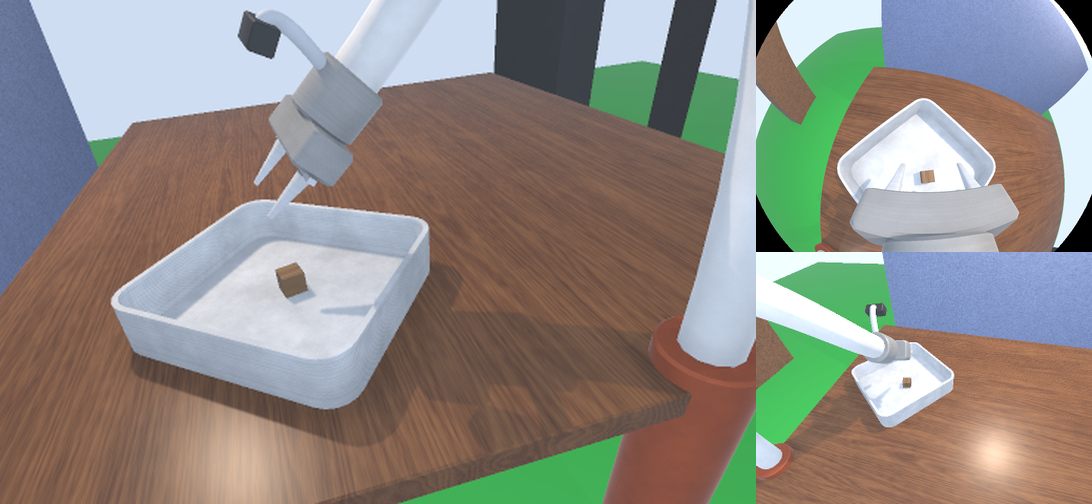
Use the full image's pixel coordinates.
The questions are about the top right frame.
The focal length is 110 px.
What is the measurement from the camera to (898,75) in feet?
1.289

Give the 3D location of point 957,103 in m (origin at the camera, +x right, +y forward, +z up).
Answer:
(0.114, 0.365, 0.074)

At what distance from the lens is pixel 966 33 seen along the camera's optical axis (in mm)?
343

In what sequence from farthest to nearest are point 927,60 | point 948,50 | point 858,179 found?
point 927,60, point 948,50, point 858,179

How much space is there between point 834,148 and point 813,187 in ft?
4.306

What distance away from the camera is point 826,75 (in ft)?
4.832

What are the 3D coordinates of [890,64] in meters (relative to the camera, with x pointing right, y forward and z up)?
(-0.180, 0.536, 0.341)

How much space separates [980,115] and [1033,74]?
1.695 feet

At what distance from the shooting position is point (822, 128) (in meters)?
1.049

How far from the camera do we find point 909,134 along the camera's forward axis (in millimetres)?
290

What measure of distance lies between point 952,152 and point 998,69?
0.518 m

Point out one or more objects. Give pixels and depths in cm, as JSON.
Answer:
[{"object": "block", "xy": [927, 176], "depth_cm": 22.3}, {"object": "bin", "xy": [920, 150], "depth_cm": 27.5}]

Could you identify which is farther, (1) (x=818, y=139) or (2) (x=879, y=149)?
(1) (x=818, y=139)

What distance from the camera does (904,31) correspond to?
370 mm

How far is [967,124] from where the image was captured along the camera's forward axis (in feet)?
1.092

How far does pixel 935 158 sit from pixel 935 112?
11.8cm

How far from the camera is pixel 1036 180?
0.265 metres

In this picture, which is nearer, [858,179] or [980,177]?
[858,179]
